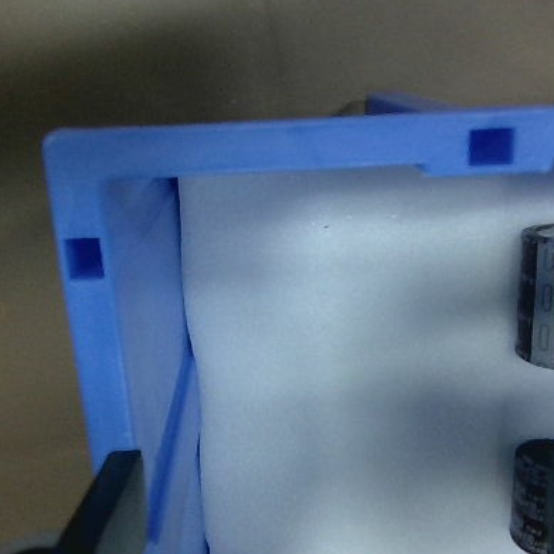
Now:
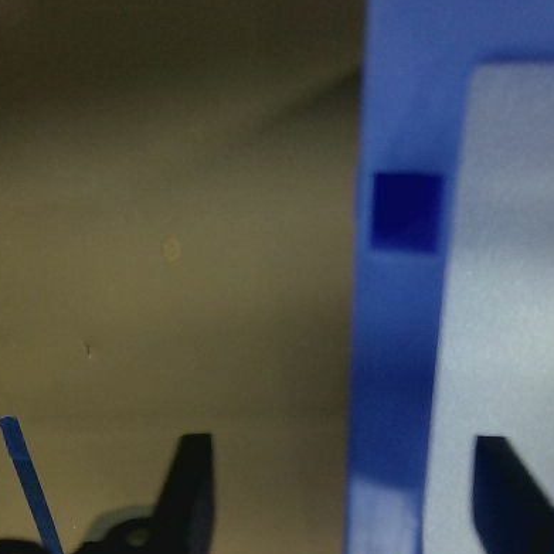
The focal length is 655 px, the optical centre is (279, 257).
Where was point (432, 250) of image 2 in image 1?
[103, 277]
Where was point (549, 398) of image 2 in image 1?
[288, 382]
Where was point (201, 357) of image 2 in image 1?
[33, 396]
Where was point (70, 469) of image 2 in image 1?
out of view
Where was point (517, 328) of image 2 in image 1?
[257, 333]
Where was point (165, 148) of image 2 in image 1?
out of view
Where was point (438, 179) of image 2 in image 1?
[97, 239]
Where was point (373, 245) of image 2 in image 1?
[71, 278]
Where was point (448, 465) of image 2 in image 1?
[229, 445]
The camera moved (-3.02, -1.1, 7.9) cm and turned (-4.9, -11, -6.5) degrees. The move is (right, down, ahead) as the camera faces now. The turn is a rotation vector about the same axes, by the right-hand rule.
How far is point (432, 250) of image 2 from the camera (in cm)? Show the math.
Match in image 1: (103, 277)
Lens distortion: small
With the camera's turn undone = (103, 277) rotated by (4.9, 11, 6.5) degrees = (234, 209)
Parallax in x = 234 - 432 = -198 px
Pixels from centre = 234 - 279 = -45 px
Depth = (focal length * move right - pixels from centre * move ahead) / parallax = (655 * (-3.02) - (-45) * 7.9) / (-198) = (-1978.1 - (-355.5)) / (-198) = -1622.6 / (-198) = 8.2 cm
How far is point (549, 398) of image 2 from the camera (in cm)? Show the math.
Match in image 1: (288, 382)
Lens distortion: small
With the camera's turn undone = (288, 382) rotated by (4.9, 11, 6.5) degrees = (403, 334)
Parallax in x = 403 - 549 = -146 px
Pixels from centre = 403 - 279 = 124 px
Depth = (focal length * move right - pixels from centre * move ahead) / parallax = (655 * (-3.02) - 124 * 7.9) / (-146) = (-1978.1 - 979.6) / (-146) = -2957.7 / (-146) = 20.3 cm
